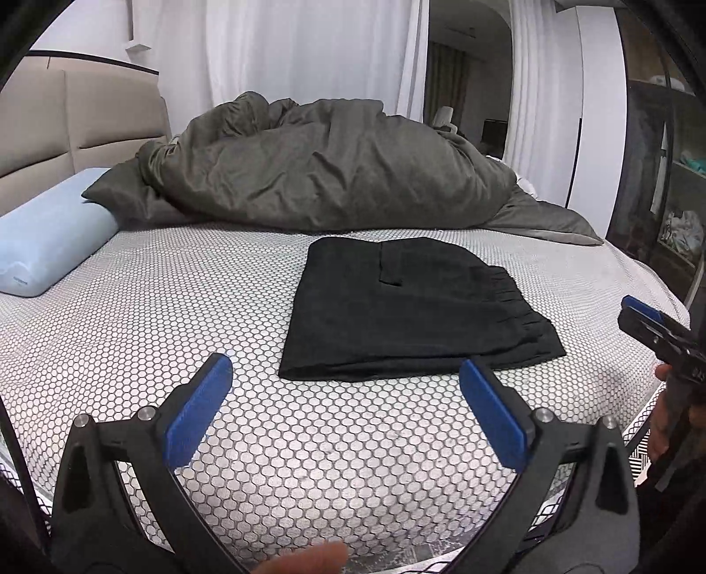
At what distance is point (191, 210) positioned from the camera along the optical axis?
1.930 ft

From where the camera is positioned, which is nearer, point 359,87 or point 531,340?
point 531,340

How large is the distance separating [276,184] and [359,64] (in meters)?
1.75

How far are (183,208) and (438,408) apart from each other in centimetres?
68.4

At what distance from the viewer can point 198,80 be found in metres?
1.33

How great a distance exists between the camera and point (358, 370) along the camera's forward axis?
241 mm

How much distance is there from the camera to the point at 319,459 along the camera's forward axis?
171 mm

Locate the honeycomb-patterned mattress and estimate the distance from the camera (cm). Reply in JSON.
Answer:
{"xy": [177, 318], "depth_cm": 30.0}

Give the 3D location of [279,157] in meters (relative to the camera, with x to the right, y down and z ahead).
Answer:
(-0.164, -0.307, 0.616)

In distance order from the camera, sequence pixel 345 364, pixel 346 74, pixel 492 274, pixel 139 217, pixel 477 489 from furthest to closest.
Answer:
1. pixel 346 74
2. pixel 139 217
3. pixel 492 274
4. pixel 345 364
5. pixel 477 489

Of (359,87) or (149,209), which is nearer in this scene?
(149,209)

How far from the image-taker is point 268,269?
0.43 metres

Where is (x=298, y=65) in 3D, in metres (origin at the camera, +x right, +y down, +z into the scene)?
(-0.326, -1.521, 1.452)

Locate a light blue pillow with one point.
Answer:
[49,239]

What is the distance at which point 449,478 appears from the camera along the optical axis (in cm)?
15.5

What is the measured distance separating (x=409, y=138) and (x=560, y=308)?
55.0 centimetres

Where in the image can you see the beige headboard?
[71,119]

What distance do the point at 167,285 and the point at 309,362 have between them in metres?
0.29

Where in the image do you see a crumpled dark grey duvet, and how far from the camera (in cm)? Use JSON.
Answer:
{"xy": [327, 172], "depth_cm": 61.1}

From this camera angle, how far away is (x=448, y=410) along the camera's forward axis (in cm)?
21.3

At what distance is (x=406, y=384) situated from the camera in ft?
0.79
